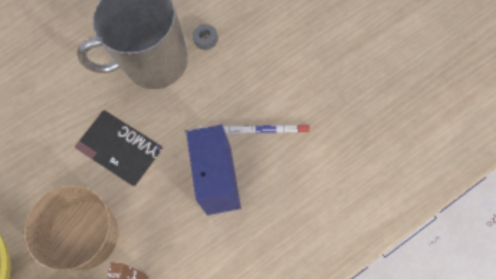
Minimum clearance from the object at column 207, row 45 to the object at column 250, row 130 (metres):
0.097
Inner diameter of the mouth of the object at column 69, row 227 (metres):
0.082
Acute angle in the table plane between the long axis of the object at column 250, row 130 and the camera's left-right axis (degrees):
1
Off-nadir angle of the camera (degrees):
22
